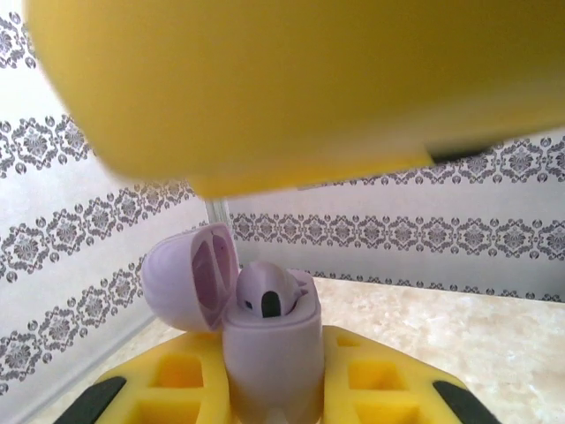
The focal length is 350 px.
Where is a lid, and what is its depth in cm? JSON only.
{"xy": [189, 271], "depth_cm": 6.4}
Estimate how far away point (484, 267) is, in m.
0.61
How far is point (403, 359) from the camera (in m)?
0.07
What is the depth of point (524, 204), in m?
0.55
